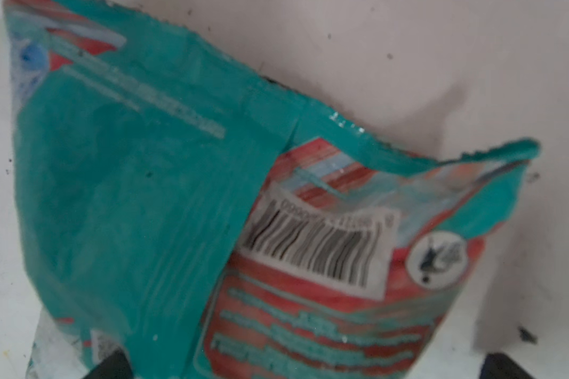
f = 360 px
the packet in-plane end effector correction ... Right by 2 mm, up by 42 mm.
